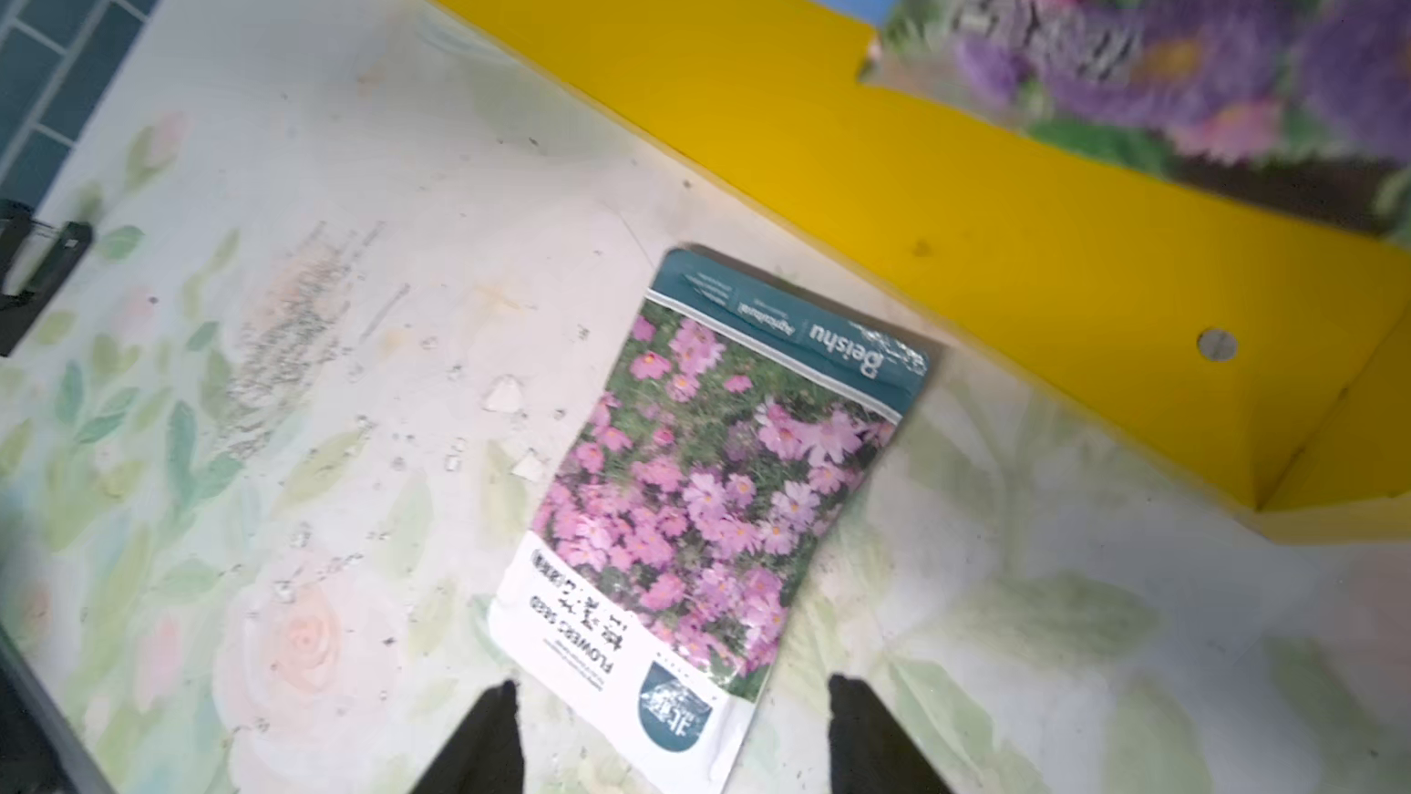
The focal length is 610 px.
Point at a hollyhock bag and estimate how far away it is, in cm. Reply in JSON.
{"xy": [755, 399], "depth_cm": 24.0}
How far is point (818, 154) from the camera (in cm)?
25.5
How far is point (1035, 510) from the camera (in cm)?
20.1
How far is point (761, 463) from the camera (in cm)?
23.4
